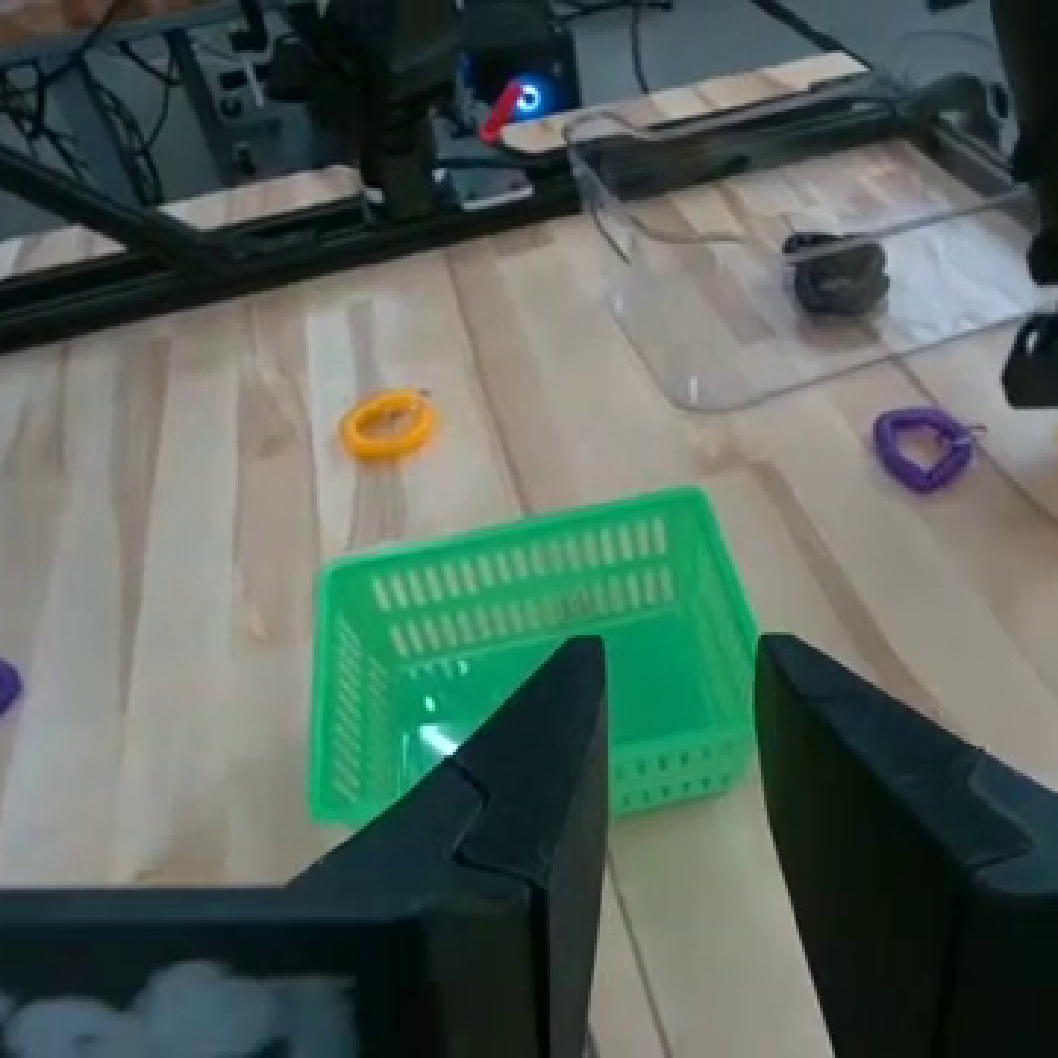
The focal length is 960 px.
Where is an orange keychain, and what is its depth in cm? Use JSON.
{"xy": [395, 409], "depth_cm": 52.8}
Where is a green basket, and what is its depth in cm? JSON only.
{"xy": [454, 612], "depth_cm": 38.7}
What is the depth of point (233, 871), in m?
0.342
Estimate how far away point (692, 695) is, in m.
0.372
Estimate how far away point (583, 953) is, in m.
0.079
